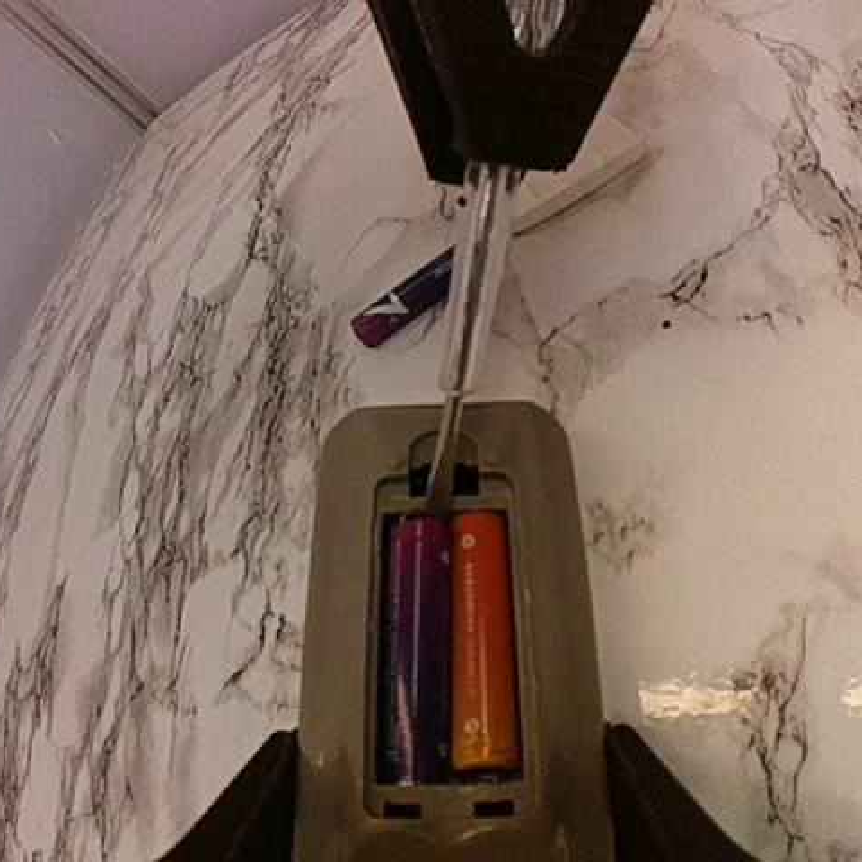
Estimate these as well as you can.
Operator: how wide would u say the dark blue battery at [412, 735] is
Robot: 1.0 centimetres.
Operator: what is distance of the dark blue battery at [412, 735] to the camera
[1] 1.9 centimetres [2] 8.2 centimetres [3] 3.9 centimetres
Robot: 2
